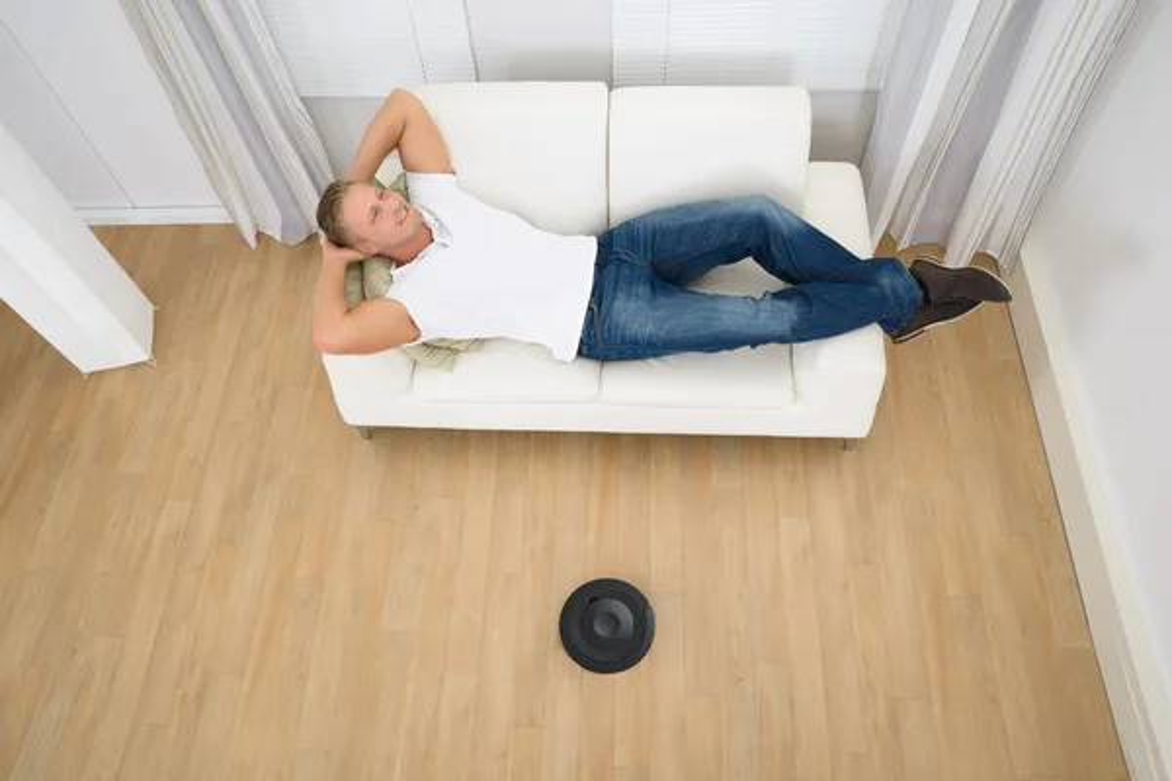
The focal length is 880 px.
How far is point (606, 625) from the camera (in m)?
2.215
